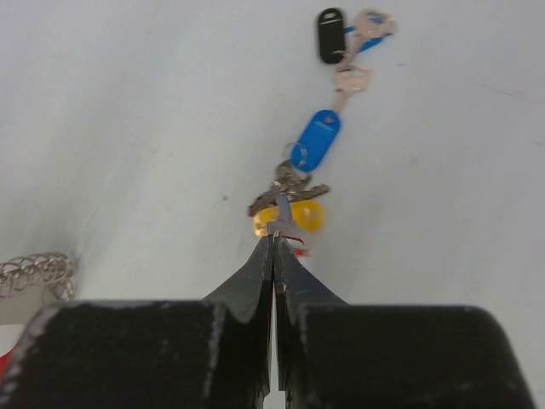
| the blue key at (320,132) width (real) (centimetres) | 2.1 |
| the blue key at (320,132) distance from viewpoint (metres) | 0.232 |
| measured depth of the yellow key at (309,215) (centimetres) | 22.4 |
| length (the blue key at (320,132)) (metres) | 0.047 |
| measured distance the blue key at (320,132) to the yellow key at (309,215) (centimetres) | 5.9 |
